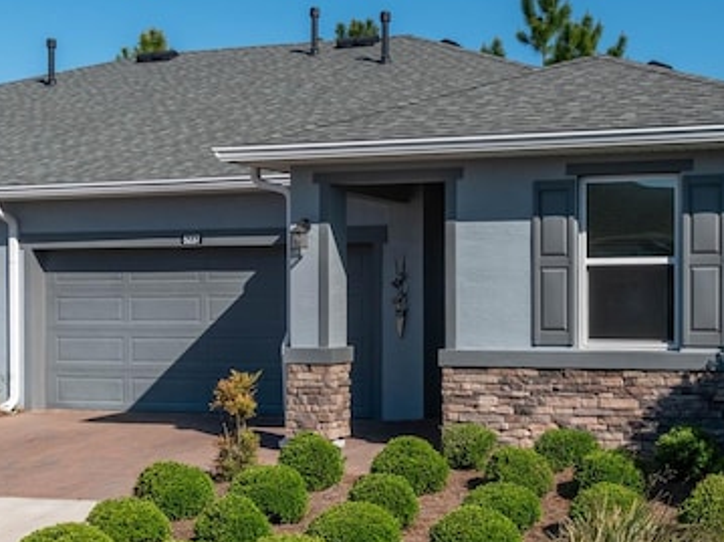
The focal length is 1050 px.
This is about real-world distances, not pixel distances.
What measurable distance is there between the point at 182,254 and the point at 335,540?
769 cm

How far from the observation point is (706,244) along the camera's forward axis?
9.43 metres

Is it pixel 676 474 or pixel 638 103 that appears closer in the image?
pixel 676 474

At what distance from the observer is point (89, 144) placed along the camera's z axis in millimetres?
15185

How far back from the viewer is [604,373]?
9.71 m

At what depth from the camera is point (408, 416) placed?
1269cm

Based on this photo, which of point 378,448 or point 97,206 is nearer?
point 378,448

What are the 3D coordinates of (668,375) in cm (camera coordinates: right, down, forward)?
(281, 96, 948)

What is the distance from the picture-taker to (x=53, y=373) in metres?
14.4

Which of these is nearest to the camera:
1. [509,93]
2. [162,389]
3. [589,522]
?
[589,522]

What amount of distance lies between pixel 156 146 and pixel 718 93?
306 inches

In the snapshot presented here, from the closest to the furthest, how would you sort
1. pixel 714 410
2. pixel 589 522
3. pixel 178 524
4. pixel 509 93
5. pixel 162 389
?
pixel 589 522, pixel 178 524, pixel 714 410, pixel 509 93, pixel 162 389

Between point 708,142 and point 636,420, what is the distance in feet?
8.57

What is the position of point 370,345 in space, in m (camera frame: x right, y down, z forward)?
(0.10, 0.91, 12.80)

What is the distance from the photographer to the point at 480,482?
872 cm

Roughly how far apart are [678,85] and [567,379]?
10.5 ft

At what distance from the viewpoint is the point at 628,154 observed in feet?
31.6

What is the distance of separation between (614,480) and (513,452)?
0.90 meters

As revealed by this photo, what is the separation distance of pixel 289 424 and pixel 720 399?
4195mm

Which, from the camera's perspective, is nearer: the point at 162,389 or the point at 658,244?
the point at 658,244

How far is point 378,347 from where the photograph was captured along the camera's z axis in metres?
12.8

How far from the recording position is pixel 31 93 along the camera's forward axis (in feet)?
60.6

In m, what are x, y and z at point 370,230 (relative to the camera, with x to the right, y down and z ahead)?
(0.10, -0.49, 12.68)
